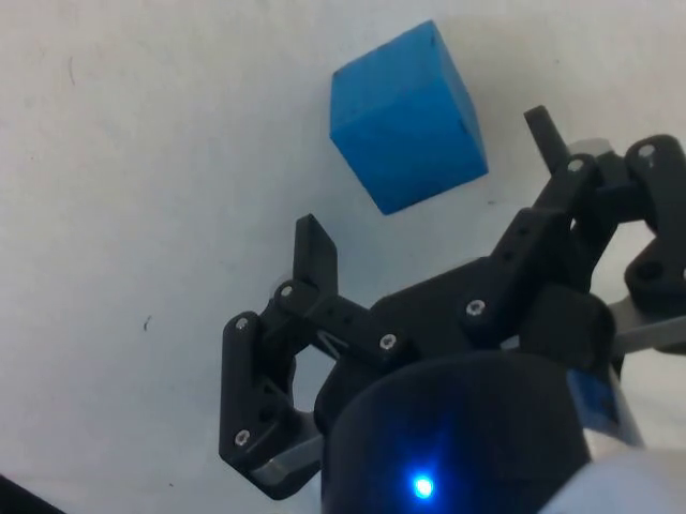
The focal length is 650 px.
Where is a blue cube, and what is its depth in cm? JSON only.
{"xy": [407, 117], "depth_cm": 24.6}
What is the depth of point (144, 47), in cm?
28.3
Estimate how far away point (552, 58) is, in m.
0.283
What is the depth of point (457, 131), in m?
0.250
